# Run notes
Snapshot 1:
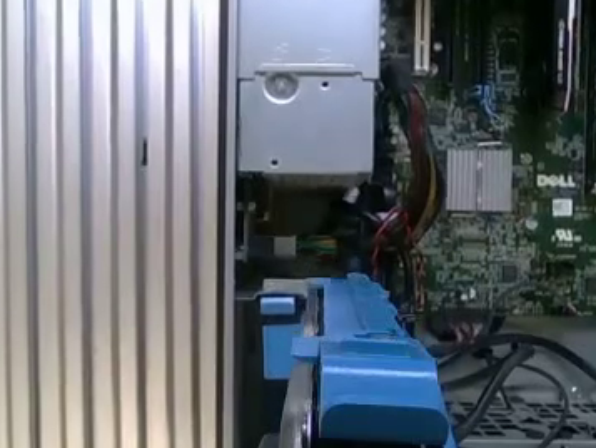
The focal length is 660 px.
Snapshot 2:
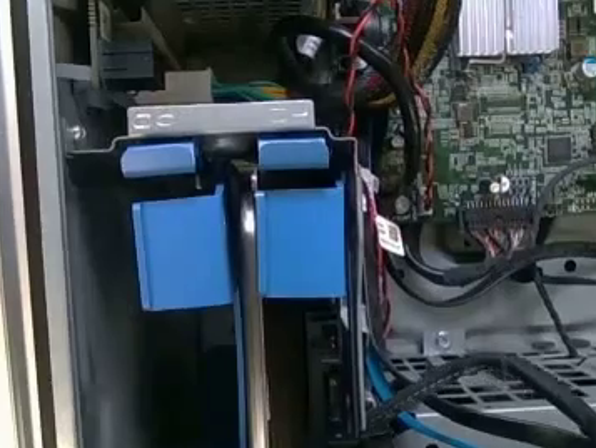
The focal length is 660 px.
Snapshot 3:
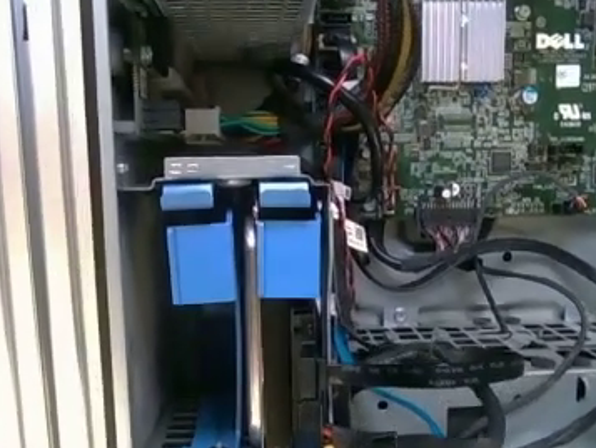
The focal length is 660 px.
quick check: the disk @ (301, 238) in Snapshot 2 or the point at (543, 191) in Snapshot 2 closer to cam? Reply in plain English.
That would be the disk @ (301, 238) in Snapshot 2.
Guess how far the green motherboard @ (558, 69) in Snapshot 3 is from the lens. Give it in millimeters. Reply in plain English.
359 mm.
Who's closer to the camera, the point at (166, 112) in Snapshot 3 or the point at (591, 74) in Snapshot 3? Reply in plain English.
The point at (166, 112) in Snapshot 3 is closer to the camera.
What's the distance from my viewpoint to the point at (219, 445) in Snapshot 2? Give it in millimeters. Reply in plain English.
Looks like 250 mm.
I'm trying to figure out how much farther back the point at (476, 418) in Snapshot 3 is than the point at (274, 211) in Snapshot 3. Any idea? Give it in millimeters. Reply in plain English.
Looks like 69 mm.
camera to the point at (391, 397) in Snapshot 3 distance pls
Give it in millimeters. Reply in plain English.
Close to 285 mm.
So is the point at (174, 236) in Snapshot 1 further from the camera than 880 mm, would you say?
no
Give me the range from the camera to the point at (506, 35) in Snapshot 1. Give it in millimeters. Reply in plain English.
Roughly 455 mm from the viewpoint.
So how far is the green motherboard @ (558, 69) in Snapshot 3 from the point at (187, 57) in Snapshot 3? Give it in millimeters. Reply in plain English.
I'd say 201 mm.
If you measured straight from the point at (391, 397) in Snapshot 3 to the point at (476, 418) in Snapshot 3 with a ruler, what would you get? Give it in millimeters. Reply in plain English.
I get 40 mm.
